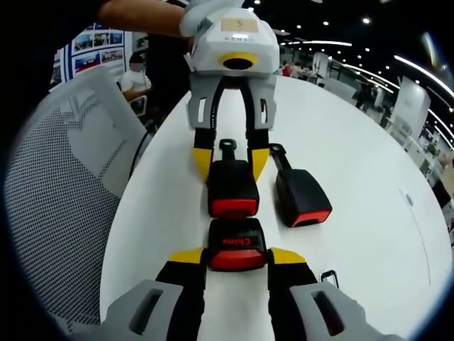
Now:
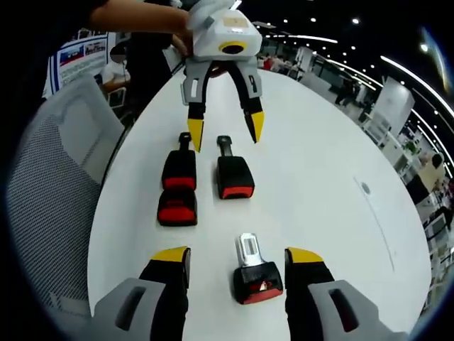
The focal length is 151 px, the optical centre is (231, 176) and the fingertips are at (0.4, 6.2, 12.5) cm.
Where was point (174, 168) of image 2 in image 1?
[222, 186]
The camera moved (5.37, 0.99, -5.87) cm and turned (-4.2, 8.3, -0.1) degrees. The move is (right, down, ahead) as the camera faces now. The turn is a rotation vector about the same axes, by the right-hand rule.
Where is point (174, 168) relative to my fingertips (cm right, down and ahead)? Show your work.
Same point in image 1: (222, 186)
Lens distortion: too large to triangulate
Depth: about 20.7 cm
Right of the camera: about -8.3 cm
Down from the camera: about -1.1 cm
From the fingertips = (right, down, depth) - fingertips = (-8.3, -1.1, 20.7) - (0.4, 6.2, 12.5) = (-8.7, -7.3, 8.2) cm
Between the fingers? no
